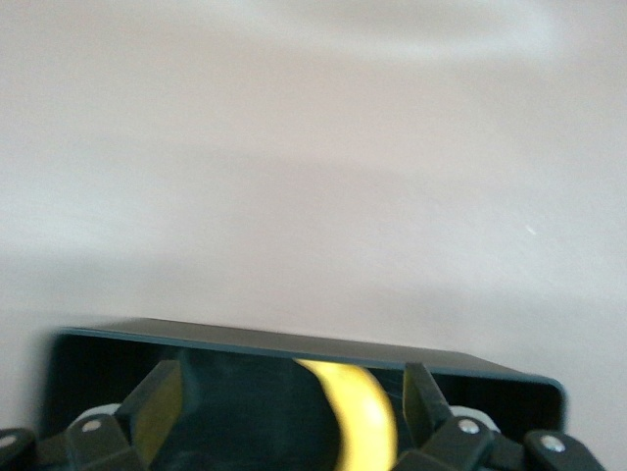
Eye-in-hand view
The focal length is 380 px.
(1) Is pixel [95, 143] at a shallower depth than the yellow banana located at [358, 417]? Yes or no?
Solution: no
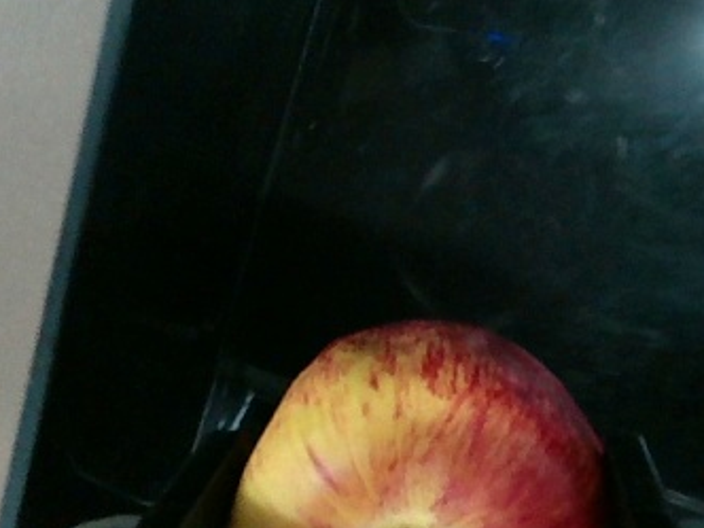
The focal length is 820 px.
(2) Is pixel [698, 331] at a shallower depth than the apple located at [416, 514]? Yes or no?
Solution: no
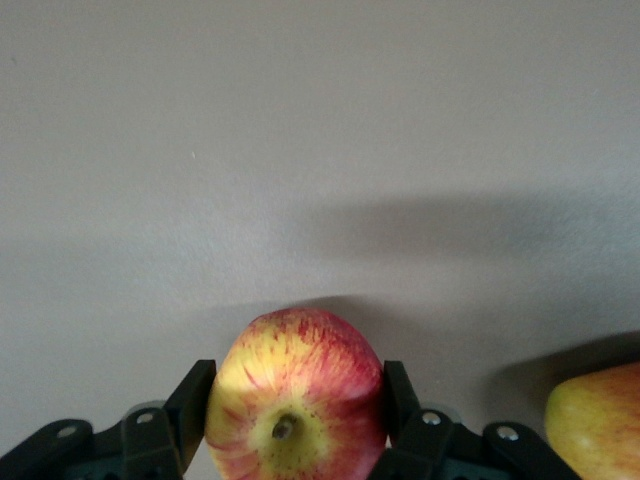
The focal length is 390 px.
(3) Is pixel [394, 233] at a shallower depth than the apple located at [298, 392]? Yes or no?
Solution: no
